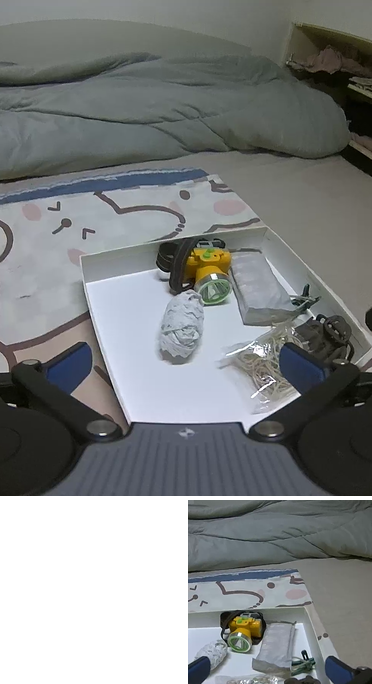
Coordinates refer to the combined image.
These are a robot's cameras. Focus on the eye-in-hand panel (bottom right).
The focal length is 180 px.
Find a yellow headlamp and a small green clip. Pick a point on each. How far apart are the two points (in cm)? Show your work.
Yellow headlamp: pixel (243, 627), depth: about 38.2 cm
Small green clip: pixel (303, 664), depth: about 32.6 cm
Difference across the image: about 13.6 cm
Depth difference = 38.2 - 32.6 = 5.6 cm
Distance = sqrt(difference across the image^2 + depth difference^2) = sqrt(13.6^2 + 5.6^2) = 14.7 cm
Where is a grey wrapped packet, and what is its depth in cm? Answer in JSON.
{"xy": [277, 648], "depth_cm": 35.9}
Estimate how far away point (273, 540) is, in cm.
73.7
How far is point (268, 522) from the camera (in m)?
0.76
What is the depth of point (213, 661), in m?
0.33
